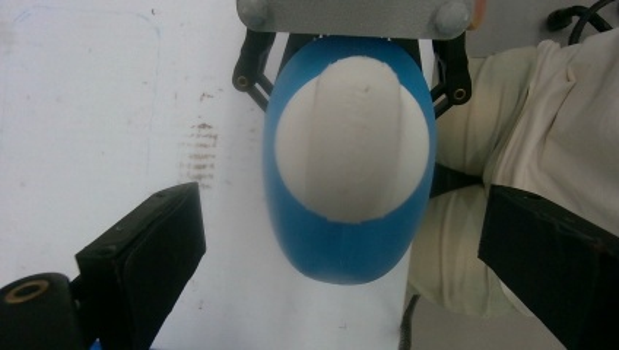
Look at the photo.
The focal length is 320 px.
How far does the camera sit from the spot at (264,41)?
I'd say 5.5 in.
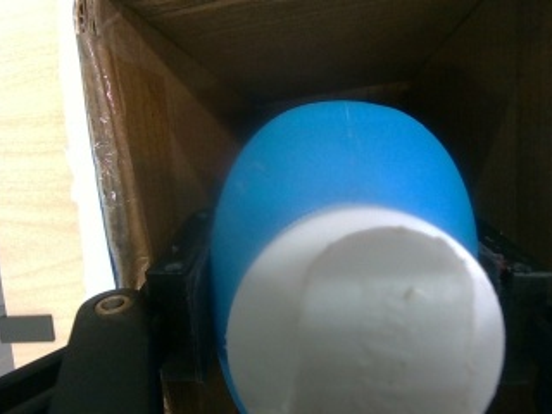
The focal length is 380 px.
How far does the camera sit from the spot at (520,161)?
I'd say 3.0 in.
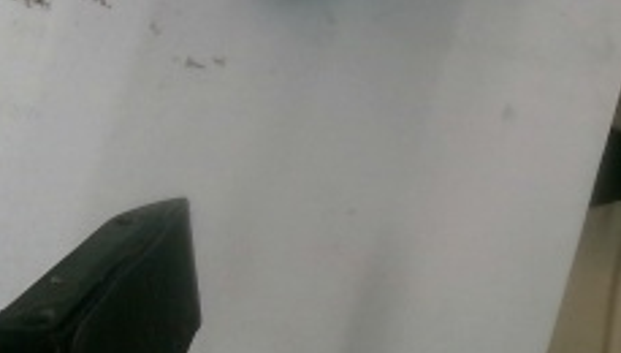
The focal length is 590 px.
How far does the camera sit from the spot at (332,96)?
I'd say 9.1 in.
